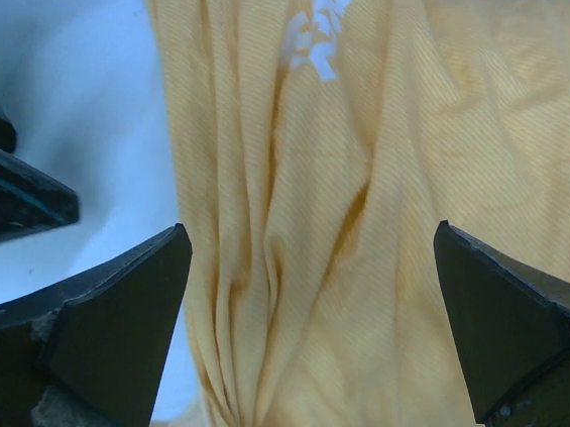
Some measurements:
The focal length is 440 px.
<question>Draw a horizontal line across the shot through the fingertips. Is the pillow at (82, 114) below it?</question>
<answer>No.</answer>
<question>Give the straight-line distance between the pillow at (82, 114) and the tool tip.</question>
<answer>Approximately 5.3 inches.</answer>
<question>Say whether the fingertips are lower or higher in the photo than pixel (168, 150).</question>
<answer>Lower.</answer>
